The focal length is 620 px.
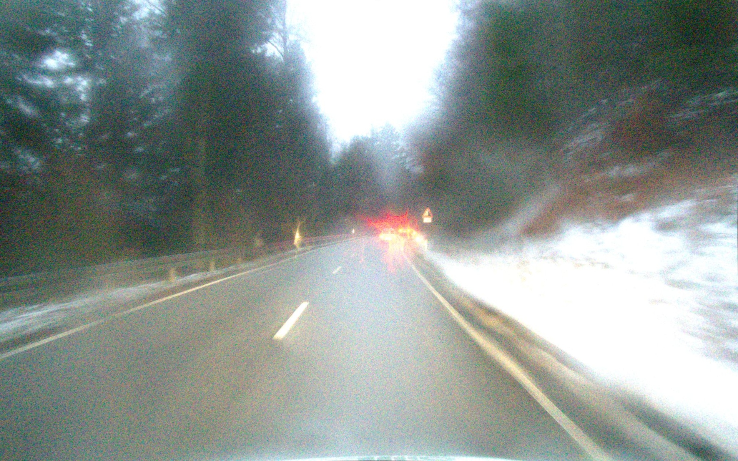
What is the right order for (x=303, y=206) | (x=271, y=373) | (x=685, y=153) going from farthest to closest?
(x=303, y=206), (x=685, y=153), (x=271, y=373)

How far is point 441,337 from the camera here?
8.69m

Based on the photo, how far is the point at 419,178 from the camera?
45.4 m

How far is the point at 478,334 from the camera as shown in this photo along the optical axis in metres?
8.80

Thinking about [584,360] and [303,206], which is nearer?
[584,360]

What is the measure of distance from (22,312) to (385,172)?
35620mm

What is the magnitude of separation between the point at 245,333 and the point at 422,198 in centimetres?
3730

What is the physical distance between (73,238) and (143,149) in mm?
6730

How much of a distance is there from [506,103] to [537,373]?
68.1ft

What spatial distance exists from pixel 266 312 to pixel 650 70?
1030 cm

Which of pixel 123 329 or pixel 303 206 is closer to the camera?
pixel 123 329

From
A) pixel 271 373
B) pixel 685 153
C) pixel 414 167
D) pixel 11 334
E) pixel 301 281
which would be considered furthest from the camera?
pixel 414 167

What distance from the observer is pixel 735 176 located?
973cm

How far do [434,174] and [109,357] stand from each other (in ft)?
129

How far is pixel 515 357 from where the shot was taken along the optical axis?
735cm

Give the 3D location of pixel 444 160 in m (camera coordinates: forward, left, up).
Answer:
(45.21, -5.09, 4.65)

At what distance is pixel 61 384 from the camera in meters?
6.04

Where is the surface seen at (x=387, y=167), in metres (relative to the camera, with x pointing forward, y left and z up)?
(45.60, -0.89, 4.14)

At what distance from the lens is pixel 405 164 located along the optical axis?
45.4 meters

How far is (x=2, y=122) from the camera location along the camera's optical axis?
110 feet

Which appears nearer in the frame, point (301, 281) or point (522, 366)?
point (522, 366)

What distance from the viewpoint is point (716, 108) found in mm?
15557

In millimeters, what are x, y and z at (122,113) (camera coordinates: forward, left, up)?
(23245, 9443, 4048)
